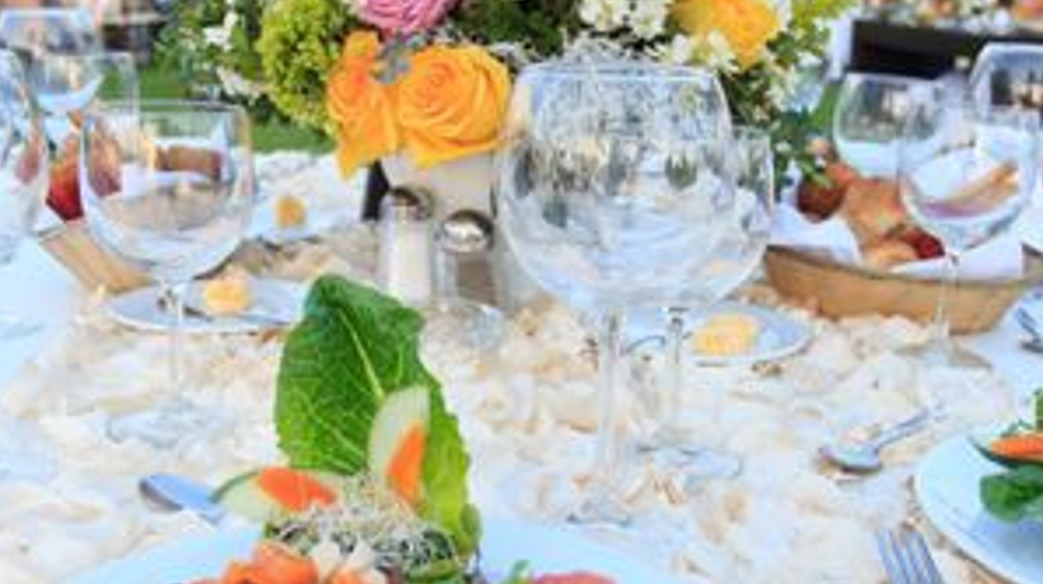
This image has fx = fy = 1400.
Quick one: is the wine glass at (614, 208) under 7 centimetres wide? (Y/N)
N
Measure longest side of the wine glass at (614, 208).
about 19.3 centimetres
